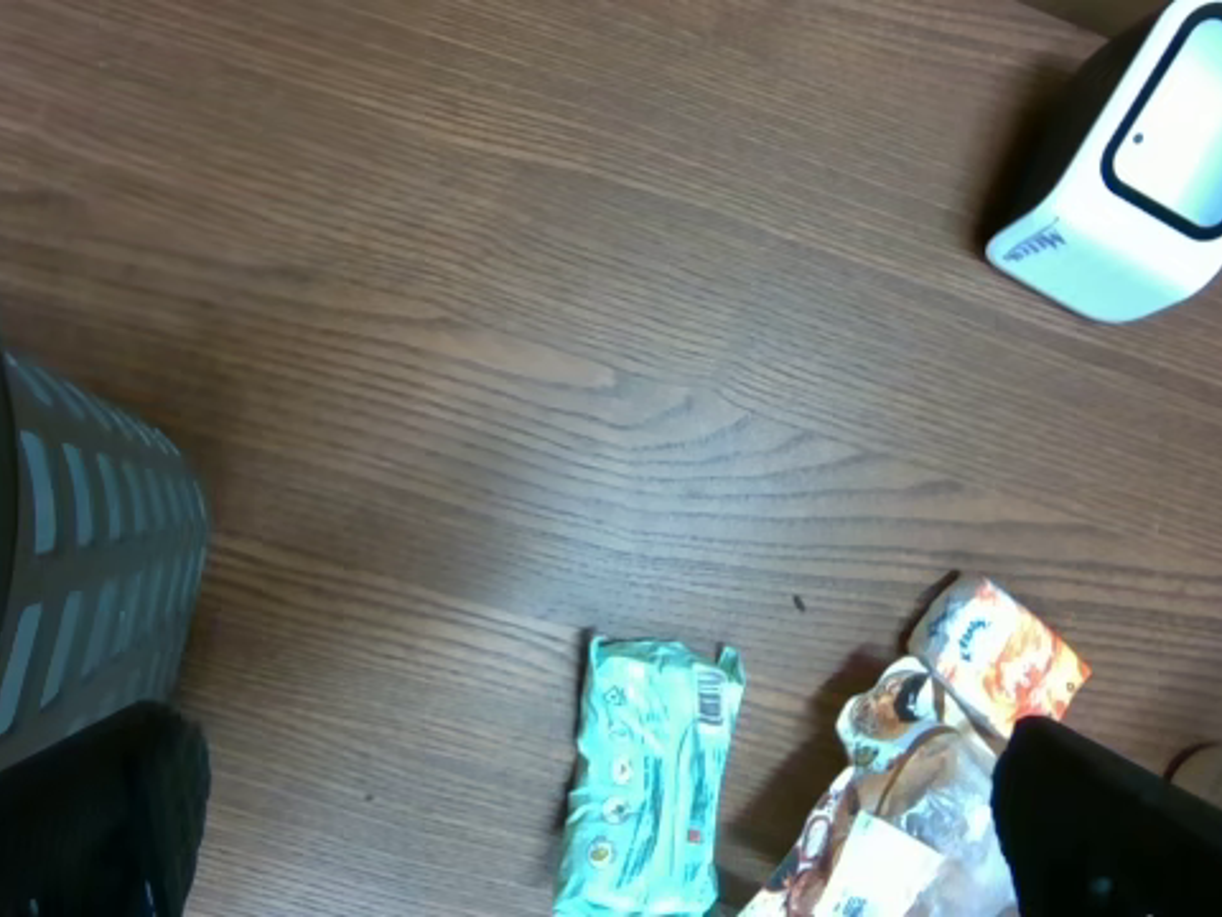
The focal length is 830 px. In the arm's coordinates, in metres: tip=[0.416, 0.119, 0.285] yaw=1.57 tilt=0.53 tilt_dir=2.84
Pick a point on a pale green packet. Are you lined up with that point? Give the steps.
Pale green packet: pixel (658, 696)
Spot straight below the gripper: (482, 565)
Gap right in the picture ≈ 0.077 m
Gap up in the picture ≈ -0.057 m
Picture right, in the arm's axes = (cos(yaw), sin(yaw)) = (cos(1.57), sin(1.57)) = (0.001, 1.000)
Picture up, in the arm's axes = (-sin(yaw), cos(yaw)) = (-1.000, 0.001)
Move = gap right × picture right + gap up × picture up = 0.077 × (0.001, 1.000) + (-0.057) × (-1.000, 0.001) = (0.057, 0.077) m
Target = tip + move = (0.416, 0.119) + (0.057, 0.077) = (0.473, 0.196) m
Length of the move = √(0.057² + 0.077²) = 0.096 m
Lined up (within 0.02 m)? 0.096 ≥ 0.02, so no
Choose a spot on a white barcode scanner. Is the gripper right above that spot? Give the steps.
White barcode scanner: pixel (1195, 103)
Spot straight below the gripper: (482, 565)
Gap right in the picture ≈ 0.304 m
Gap up in the picture ≈ 0.205 m
Picture right, in the arm's axes = (cos(yaw), sin(yaw)) = (cos(1.57), sin(1.57)) = (0.001, 1.000)
Picture up, in the arm's axes = (-sin(yaw), cos(yaw)) = (-1.000, 0.001)
Move = gap right × picture right + gap up × picture up = 0.304 × (0.001, 1.000) + 0.205 × (-1.000, 0.001) = (-0.205, 0.304) m
Target = tip + move = (0.416, 0.119) + (-0.205, 0.304) = (0.211, 0.423) m
Length of the move = √((-0.205)² + 0.304²) = 0.367 m
Lined up (within 0.02 m)? 0.367 ≥ 0.02, so no
